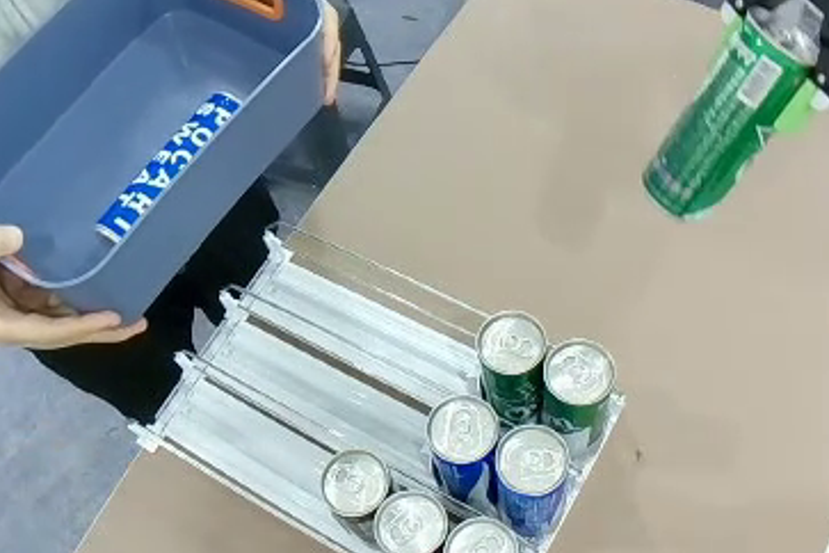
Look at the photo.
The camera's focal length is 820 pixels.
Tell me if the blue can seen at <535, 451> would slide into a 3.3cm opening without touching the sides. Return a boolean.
False

